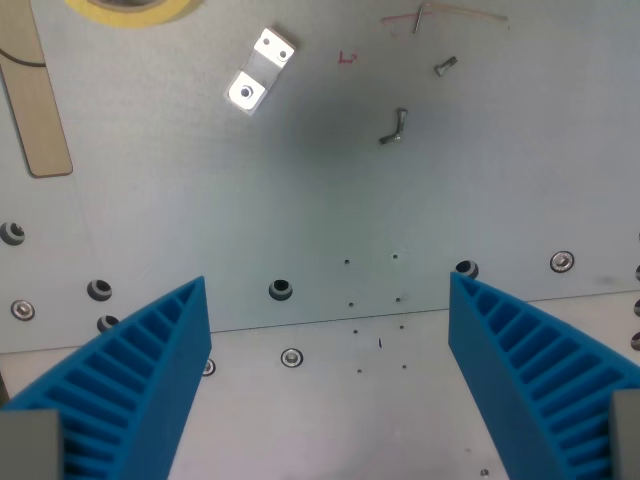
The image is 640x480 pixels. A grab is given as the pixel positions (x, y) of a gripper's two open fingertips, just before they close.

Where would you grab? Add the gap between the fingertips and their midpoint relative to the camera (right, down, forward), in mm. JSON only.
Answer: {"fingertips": [[232, 50], [289, 91]], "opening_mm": 43, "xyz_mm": [-40, -112, 386]}

